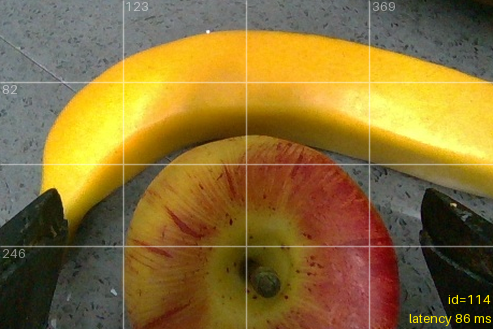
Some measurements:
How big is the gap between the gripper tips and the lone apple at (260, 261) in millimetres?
16
